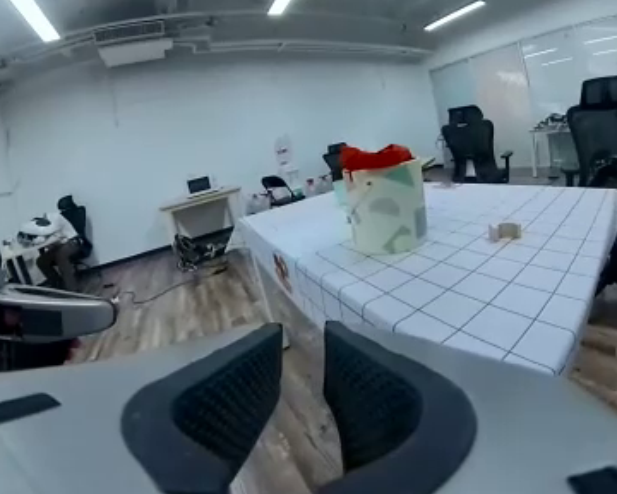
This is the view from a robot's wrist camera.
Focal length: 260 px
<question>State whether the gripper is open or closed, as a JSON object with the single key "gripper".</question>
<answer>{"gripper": "open"}</answer>
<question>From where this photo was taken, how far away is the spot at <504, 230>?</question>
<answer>0.48 m.</answer>
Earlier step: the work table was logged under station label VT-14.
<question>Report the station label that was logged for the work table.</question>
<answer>VT-14</answer>
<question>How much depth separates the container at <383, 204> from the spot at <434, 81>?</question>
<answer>4.45 m.</answer>
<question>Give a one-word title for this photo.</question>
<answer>Workspace</answer>
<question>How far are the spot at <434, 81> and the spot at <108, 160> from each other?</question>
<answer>6.79 m.</answer>
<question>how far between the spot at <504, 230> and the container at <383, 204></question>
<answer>0.27 m.</answer>
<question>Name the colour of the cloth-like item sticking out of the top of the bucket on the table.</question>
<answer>Red</answer>
